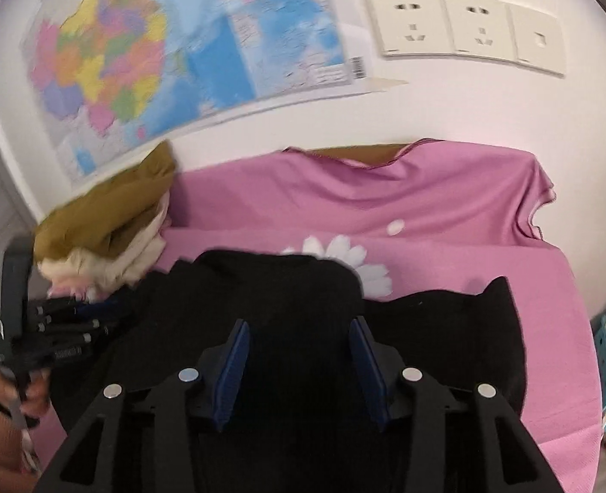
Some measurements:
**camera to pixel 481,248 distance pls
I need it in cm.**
about 22.7 cm

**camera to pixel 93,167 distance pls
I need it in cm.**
about 51.9 cm

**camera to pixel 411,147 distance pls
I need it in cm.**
about 28.5 cm

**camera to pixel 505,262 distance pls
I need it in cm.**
about 20.1 cm

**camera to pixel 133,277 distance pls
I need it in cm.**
about 33.0 cm

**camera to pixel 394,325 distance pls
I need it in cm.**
about 16.7 cm

